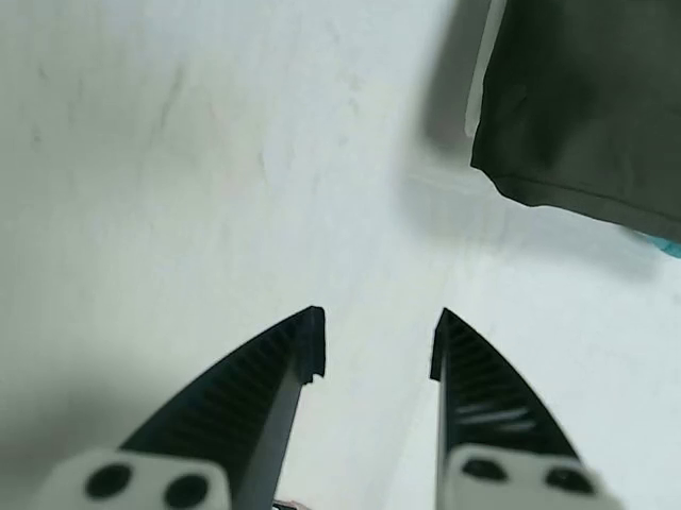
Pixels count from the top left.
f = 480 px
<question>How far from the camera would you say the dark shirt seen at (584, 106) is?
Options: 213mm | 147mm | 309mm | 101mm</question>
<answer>213mm</answer>
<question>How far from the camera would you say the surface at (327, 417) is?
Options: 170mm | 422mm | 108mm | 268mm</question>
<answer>268mm</answer>
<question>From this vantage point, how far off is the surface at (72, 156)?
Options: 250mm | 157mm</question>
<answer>250mm</answer>
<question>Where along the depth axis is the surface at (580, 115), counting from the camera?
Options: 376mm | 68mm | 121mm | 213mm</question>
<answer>213mm</answer>
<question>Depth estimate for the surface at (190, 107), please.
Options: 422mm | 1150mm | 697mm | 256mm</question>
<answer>256mm</answer>
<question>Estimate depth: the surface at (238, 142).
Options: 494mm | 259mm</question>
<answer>259mm</answer>
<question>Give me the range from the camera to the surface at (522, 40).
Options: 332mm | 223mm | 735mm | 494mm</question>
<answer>223mm</answer>
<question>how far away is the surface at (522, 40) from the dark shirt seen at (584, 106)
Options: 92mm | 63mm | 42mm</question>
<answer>42mm</answer>
